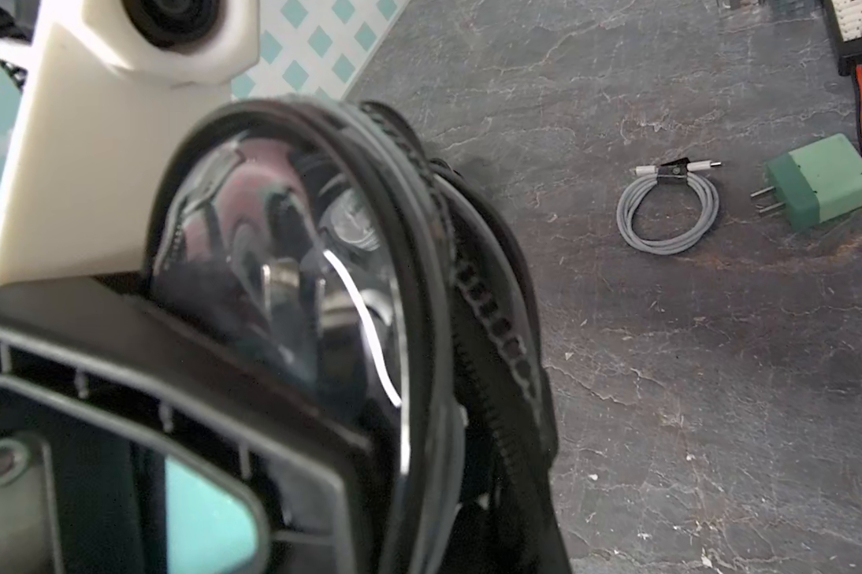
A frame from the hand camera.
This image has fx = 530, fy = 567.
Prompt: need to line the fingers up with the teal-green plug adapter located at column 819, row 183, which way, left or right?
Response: right

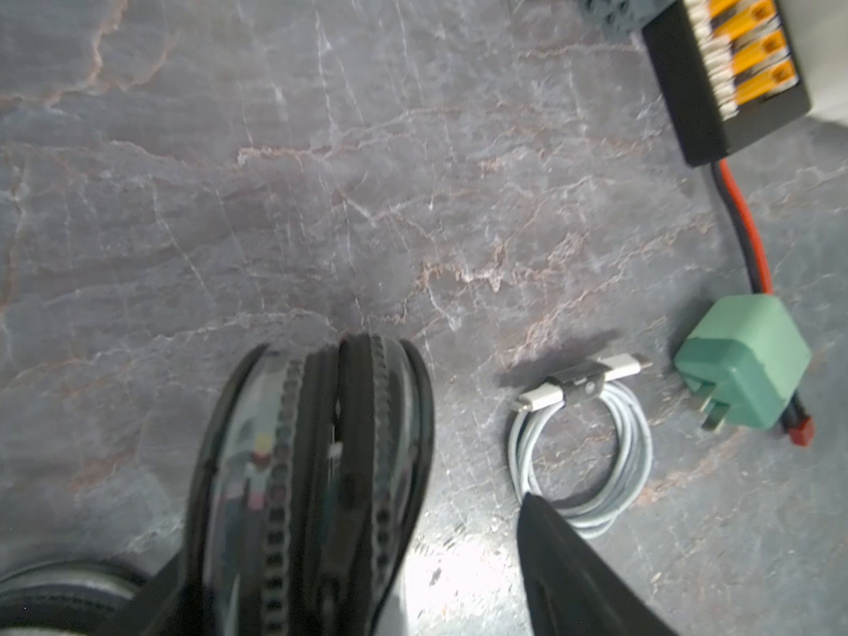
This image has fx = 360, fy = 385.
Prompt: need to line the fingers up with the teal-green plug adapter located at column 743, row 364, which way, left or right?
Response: right

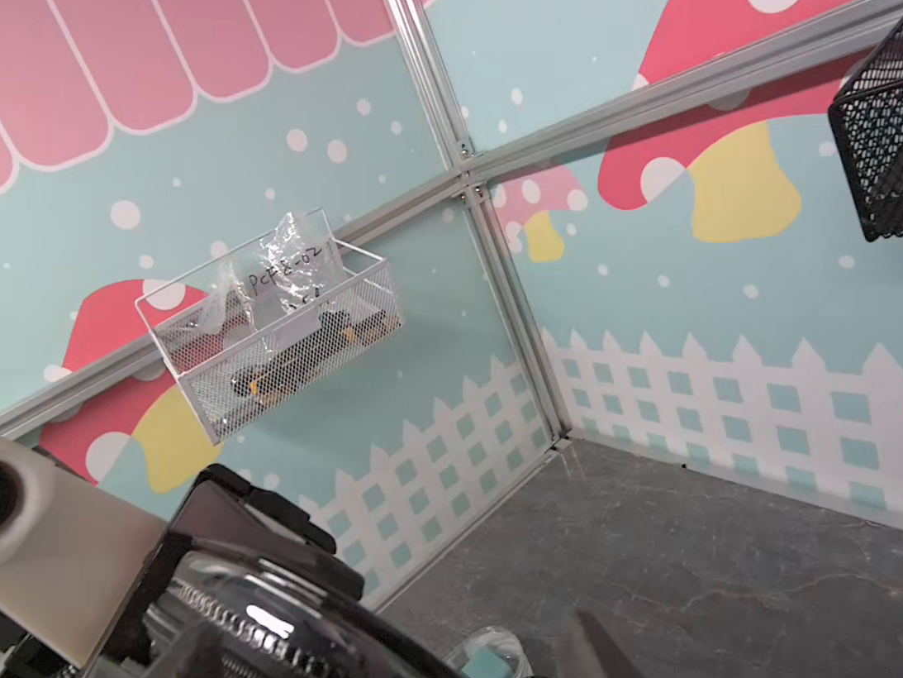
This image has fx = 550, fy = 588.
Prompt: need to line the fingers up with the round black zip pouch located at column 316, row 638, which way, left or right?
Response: left

